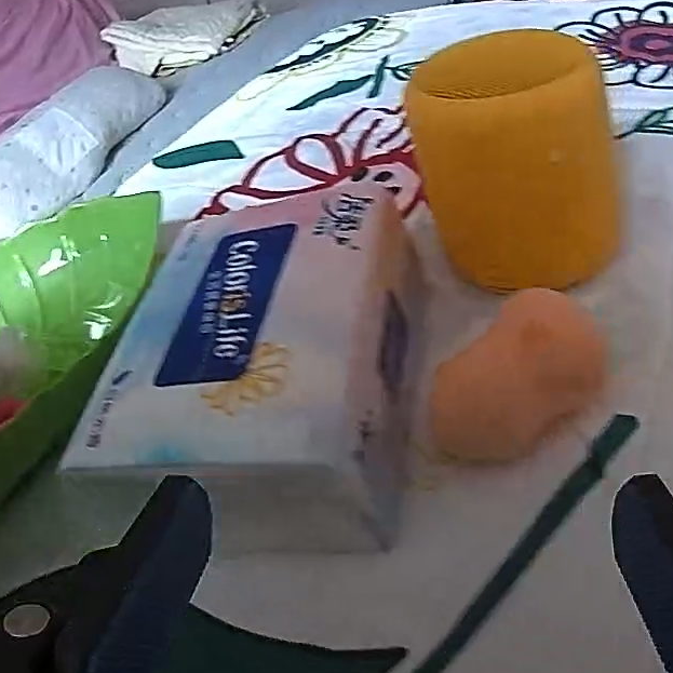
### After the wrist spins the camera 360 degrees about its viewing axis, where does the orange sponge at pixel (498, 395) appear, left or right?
Right

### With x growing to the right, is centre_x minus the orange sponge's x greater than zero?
No

